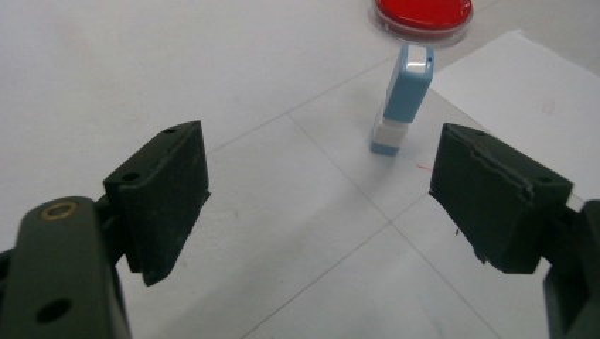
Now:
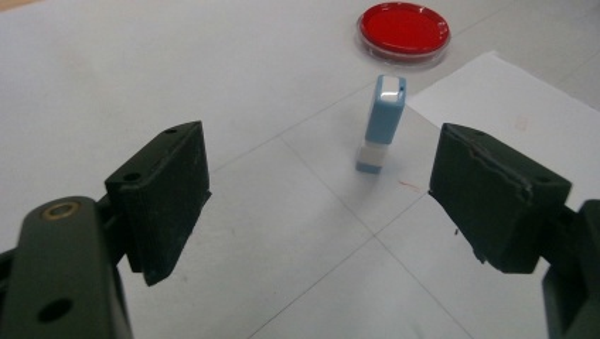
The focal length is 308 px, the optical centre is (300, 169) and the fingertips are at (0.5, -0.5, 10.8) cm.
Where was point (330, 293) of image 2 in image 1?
[342, 282]
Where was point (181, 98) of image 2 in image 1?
[182, 72]
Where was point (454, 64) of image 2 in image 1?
[477, 42]
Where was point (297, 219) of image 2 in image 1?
[307, 203]
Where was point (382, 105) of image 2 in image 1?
[407, 77]
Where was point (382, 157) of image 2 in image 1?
[402, 137]
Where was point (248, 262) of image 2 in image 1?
[253, 247]
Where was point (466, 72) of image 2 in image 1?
[489, 51]
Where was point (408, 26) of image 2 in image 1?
out of view
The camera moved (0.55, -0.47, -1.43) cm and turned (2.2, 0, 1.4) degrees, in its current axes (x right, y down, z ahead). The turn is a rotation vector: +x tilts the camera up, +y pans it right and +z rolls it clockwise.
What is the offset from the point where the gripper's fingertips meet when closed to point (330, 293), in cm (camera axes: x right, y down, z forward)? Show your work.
In image 1: (342, 282)
Lens distortion: small
Corrected for the turn = (342, 282) rotated by (-2.2, 0, -1.4) degrees = (346, 295)
Parallax in x = 346 − 330 = 16 px
Pixels from centre = 346 − 300 = 46 px
Depth = (focal length × move right − pixels from centre × move ahead) / parallax = (308 × 0.55 − 46 × (-1.43)) / 16 = (169.4 − (-65.78)) / 16 = 235.18 / 16 = 14.7 cm
Right of the camera = (x − centre x) × depth / focal length = (330 − 300) × 14.7 / 308 = 1.4 cm
Down from the camera = (y − centre y) × depth / focal length = (293 − 169) × 14.7 / 308 = 5.9 cm
Offset = (right, down, depth) − fingertips = (1.4, 5.9, 14.7) − (0.5, -0.5, 10.8) = (0.9, 6.4, 3.9) cm
Between the fingers? no
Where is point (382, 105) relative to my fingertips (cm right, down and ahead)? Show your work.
In image 1: (407, 77)
Lens distortion: small
Corrected for the turn = (407, 77) rotated by (-2.2, 0, -1.4) degrees = (404, 87)
Parallax in x = 404 − 382 = 22 px
Pixels from centre = 404 − 300 = 104 px
Depth = (focal length × move right − pixels from centre × move ahead) / parallax = (308 × 0.55 − 104 × (-1.43)) / 22 = (169.4 − (-148.72)) / 22 = 318.12 / 22 = 14.5 cm
Right of the camera = (x − centre x) × depth / focal length = (382 − 300) × 14.5 / 308 = 3.9 cm
Down from the camera = (y − centre y) × depth / focal length = (105 − 169) × 14.5 / 308 = -3.0 cm
Offset = (right, down, depth) − fingertips = (3.9, -3.0, 14.5) − (0.5, -0.5, 10.8) = (3.4, -2.5, 3.7) cm
Between the fingers? no
